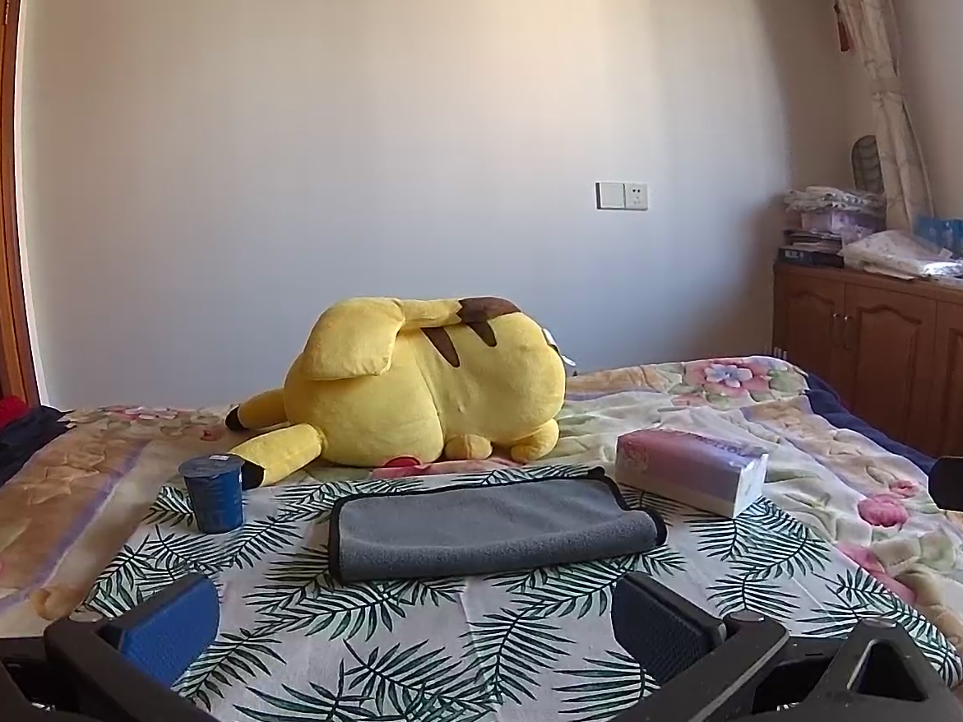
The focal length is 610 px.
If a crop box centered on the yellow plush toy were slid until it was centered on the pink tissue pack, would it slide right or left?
Right.
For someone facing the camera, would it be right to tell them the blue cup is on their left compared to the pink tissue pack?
No.
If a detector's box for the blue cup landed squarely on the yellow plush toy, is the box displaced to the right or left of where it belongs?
Right.
